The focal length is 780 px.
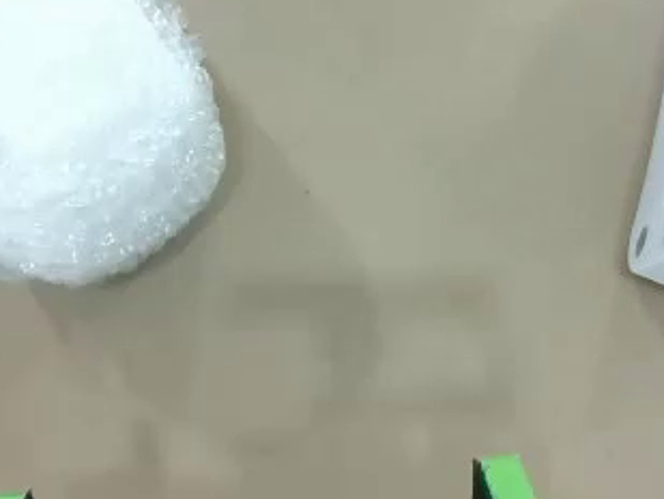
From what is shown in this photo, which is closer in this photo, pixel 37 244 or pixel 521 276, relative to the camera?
pixel 37 244

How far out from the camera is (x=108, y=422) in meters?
0.247

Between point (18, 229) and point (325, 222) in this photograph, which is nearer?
point (18, 229)

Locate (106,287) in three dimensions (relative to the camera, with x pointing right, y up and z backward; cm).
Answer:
(-7.5, -1.2, -25.3)

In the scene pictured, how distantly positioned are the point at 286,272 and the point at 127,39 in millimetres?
98

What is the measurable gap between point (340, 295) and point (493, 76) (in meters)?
0.090

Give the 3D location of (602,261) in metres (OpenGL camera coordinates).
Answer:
(0.089, -0.003, -0.247)

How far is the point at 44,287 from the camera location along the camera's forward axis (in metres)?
0.254

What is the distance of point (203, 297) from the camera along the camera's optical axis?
251 mm

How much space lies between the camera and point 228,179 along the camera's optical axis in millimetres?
256

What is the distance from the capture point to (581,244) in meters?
0.248

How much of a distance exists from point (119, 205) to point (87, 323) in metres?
0.086

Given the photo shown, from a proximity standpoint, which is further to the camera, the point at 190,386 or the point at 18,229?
the point at 190,386

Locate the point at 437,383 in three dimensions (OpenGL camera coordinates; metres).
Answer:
(0.034, -0.042, -0.245)

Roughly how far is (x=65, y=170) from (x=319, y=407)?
11.5 centimetres

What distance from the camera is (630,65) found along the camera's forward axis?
0.838 feet

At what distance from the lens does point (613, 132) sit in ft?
0.829

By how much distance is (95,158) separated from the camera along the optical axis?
0.174m

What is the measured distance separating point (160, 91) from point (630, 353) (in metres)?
0.168

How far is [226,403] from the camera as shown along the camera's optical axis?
9.71 inches

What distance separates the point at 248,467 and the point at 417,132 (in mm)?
122
